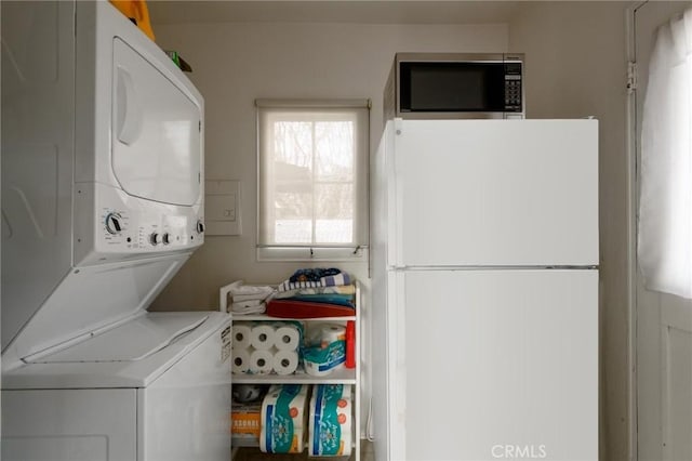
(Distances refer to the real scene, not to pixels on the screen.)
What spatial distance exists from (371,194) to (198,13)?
1.42 metres

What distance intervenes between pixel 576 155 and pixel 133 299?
1.65 metres

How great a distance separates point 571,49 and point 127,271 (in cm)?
202

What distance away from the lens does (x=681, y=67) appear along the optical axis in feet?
3.81

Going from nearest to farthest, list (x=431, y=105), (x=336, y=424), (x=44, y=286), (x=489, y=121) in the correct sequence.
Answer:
(x=44, y=286), (x=489, y=121), (x=431, y=105), (x=336, y=424)

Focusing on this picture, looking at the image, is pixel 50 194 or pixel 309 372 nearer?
pixel 50 194

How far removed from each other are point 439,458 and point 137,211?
122 cm

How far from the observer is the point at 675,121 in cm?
119

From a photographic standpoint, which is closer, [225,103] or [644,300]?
[644,300]

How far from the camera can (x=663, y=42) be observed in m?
1.23

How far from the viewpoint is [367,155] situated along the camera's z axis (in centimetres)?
237

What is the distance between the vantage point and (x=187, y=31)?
235 centimetres

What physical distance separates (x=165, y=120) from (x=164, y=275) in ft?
2.04

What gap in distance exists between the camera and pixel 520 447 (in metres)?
1.29

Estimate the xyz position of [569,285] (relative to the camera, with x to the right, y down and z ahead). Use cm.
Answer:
(73, 18, 129)

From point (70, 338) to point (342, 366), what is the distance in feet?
4.25

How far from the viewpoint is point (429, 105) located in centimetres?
157

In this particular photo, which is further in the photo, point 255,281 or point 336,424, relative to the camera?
point 255,281

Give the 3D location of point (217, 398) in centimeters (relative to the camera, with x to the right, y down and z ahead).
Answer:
(-53, 69, 163)

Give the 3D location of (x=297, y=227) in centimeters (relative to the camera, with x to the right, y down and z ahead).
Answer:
(-29, -2, 236)

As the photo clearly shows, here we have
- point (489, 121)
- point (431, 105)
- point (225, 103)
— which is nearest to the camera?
point (489, 121)

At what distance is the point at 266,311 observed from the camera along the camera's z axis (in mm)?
2043

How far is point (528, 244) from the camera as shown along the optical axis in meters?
1.28
